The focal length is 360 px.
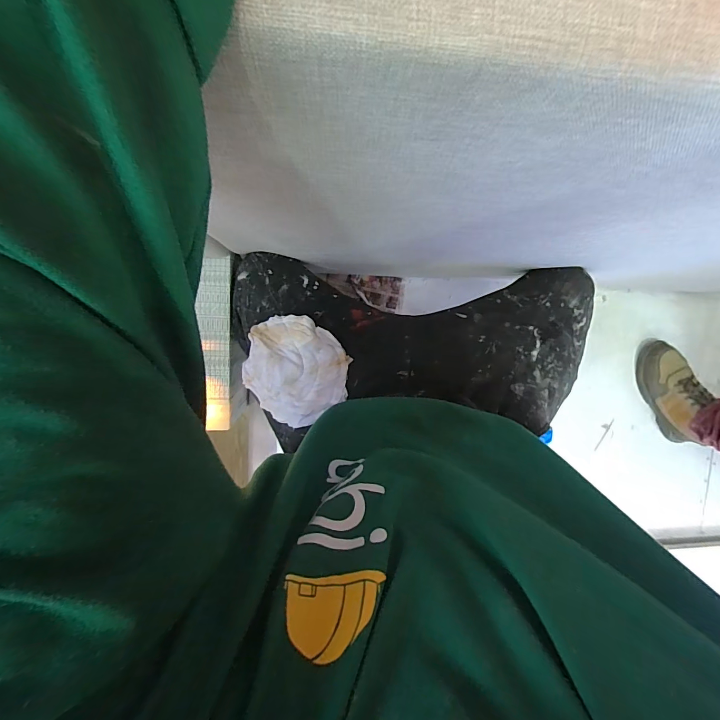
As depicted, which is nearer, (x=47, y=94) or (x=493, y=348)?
(x=47, y=94)

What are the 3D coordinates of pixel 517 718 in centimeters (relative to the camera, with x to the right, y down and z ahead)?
(7.1, 16.1, 16.4)

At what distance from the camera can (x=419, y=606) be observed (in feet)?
0.706

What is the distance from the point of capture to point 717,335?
980 mm

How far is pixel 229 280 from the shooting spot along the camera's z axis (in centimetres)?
64.2

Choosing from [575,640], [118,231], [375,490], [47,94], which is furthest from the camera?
[375,490]

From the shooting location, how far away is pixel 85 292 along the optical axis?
13.1 centimetres

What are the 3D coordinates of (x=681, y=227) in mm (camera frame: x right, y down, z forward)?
(306, -126, 348)

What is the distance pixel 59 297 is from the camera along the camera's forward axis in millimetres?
126

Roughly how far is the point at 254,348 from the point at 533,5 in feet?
1.686

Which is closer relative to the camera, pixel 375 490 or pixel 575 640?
pixel 575 640

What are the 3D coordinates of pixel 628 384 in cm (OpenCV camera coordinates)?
(71.9, 6.6, 97.6)

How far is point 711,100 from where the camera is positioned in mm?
162

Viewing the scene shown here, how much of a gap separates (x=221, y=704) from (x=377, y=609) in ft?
0.292

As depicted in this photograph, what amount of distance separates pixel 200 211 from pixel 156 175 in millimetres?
37

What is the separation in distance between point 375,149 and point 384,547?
25.6 cm

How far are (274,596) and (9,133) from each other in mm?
227

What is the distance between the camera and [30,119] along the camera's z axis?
0.358 feet

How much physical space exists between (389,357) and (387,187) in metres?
0.357

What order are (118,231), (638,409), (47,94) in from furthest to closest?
(638,409)
(118,231)
(47,94)

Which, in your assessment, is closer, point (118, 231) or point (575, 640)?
point (118, 231)

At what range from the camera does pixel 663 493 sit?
3.413 ft

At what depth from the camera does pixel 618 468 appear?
101.0cm
